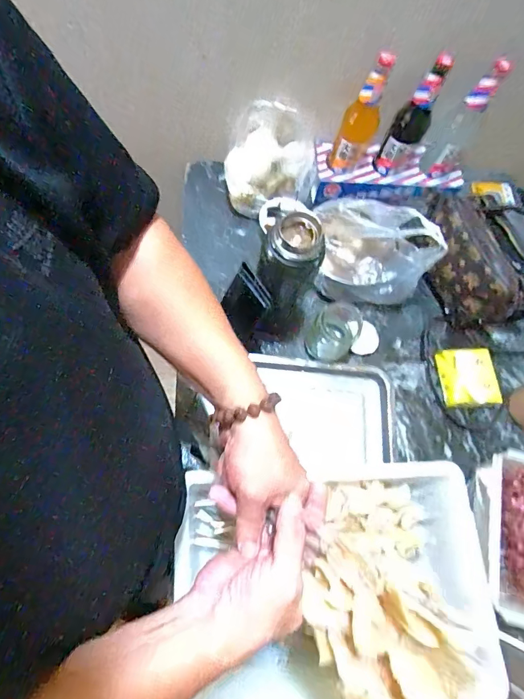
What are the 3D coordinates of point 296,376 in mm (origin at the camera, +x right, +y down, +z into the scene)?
(58, 47, 719)

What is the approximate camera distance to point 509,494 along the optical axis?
66.3 centimetres

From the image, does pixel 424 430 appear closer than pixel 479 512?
No

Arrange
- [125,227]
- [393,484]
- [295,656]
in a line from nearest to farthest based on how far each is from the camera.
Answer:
1. [125,227]
2. [295,656]
3. [393,484]

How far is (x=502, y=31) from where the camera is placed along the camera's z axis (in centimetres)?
57.3

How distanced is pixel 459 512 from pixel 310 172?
25.71 inches

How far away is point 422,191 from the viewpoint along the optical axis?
2.694 feet

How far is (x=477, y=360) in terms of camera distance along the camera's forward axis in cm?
71.5

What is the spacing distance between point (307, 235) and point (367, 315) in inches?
11.45

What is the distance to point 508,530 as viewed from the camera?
2.105ft

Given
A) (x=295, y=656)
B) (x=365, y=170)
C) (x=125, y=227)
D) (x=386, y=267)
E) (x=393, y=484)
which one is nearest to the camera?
(x=125, y=227)

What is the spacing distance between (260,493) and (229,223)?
0.619 meters

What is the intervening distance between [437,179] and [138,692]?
910 mm

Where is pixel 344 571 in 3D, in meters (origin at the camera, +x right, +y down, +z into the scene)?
(0.064, 0.175, 0.330)

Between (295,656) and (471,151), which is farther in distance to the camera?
(471,151)

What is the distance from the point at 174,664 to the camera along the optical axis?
30.1cm

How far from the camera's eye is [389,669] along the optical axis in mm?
301

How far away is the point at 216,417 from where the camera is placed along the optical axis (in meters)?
0.389

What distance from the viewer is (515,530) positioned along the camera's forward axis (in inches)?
25.13

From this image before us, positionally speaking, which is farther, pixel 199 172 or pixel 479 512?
pixel 199 172

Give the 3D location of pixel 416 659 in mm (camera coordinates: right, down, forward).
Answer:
(108, 218, 300)

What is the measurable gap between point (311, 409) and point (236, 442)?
337mm

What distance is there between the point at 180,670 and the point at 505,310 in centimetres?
72.2
